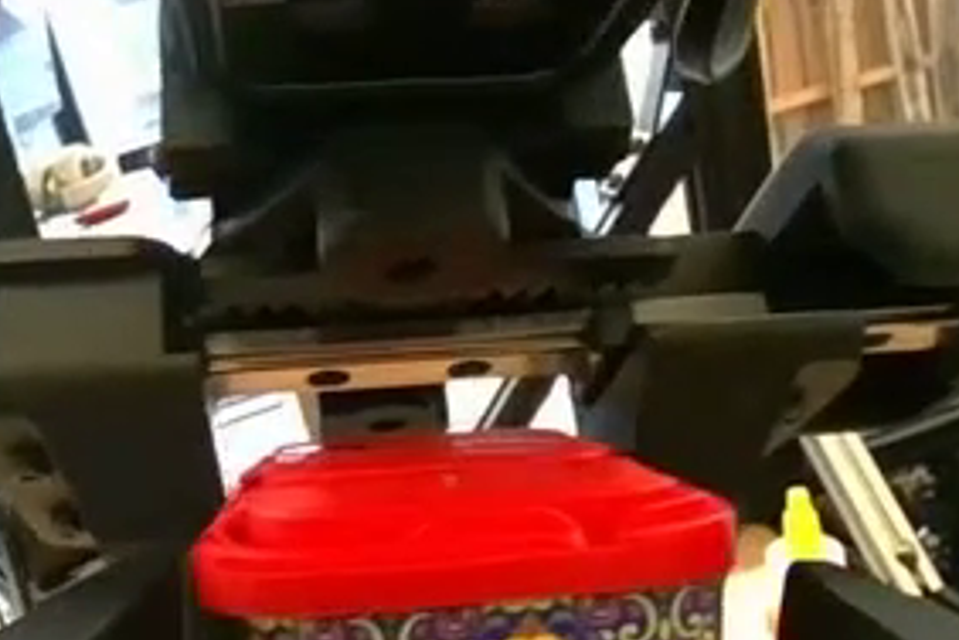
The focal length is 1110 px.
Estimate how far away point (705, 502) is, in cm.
9.6
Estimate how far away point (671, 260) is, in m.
0.15
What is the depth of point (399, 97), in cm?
13.8
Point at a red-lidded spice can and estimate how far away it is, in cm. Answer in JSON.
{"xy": [467, 577], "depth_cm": 8.9}
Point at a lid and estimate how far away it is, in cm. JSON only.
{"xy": [389, 525], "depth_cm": 9.4}
